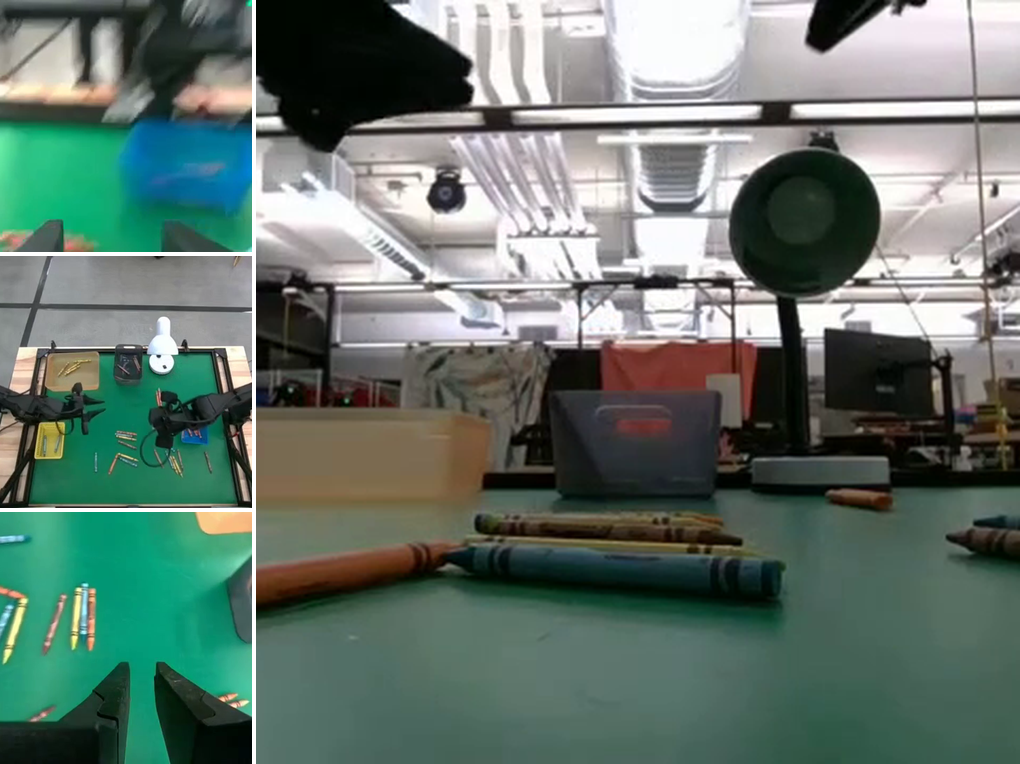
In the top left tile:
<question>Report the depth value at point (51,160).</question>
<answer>588 millimeters</answer>
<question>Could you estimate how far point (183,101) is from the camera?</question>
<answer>707 millimeters</answer>
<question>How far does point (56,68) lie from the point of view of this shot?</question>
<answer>3400 millimeters</answer>
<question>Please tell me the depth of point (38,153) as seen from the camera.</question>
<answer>604 millimeters</answer>
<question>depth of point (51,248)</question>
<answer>82 millimeters</answer>
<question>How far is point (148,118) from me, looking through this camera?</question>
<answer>671 millimeters</answer>
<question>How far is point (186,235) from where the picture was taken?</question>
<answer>95 millimeters</answer>
